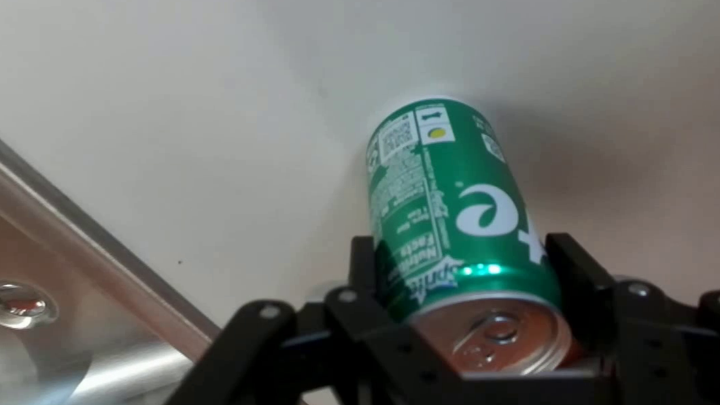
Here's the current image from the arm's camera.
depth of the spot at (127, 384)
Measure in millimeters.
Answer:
372 millimeters
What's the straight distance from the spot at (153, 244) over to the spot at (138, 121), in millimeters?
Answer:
66 millimeters
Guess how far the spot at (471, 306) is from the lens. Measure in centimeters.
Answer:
12.7 centimeters
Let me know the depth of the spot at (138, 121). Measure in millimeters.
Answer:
191 millimeters
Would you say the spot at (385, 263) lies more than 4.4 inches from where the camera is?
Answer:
Yep
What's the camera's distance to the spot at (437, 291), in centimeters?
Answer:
12.9 centimeters
